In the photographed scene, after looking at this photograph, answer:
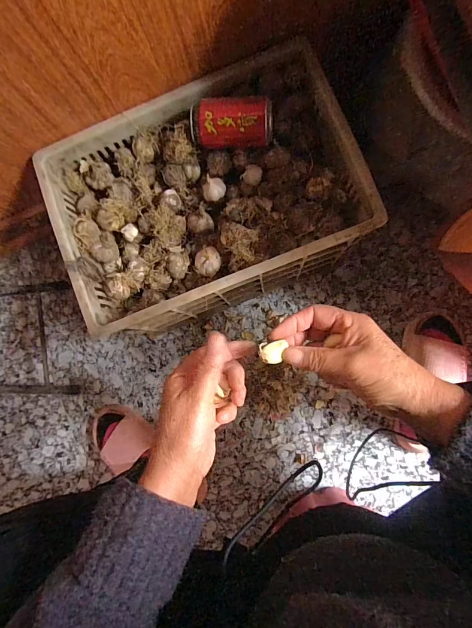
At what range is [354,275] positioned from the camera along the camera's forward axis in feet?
2.280

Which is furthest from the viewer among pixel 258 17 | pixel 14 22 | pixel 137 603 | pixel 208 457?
pixel 258 17

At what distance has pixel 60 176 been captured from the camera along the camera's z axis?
563mm

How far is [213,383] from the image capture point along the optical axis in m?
0.293

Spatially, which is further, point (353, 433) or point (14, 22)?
point (353, 433)

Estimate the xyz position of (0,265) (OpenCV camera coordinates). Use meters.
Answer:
(-0.516, -0.107, 0.768)

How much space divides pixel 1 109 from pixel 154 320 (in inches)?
13.73

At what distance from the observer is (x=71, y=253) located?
51.3 centimetres

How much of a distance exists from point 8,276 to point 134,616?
736 mm

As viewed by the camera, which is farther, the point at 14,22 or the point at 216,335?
the point at 14,22

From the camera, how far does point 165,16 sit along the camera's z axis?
0.416 meters

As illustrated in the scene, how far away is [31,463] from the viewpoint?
0.724 metres

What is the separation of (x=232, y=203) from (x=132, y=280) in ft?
0.657

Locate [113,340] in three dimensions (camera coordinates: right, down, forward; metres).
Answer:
(-0.257, 0.055, 0.733)

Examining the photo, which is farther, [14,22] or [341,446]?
[341,446]

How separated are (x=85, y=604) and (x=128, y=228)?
1.567 ft

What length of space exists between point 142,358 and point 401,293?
53.5 centimetres

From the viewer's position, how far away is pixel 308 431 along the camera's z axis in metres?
0.677

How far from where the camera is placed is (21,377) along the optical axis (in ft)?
2.432

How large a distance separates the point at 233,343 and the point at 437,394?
0.170 metres

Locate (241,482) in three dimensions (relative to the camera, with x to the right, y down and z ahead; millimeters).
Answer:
(10, 330, 683)

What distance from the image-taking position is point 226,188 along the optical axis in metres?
0.548

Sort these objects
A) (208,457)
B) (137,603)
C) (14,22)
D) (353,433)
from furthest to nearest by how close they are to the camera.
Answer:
1. (353,433)
2. (14,22)
3. (208,457)
4. (137,603)
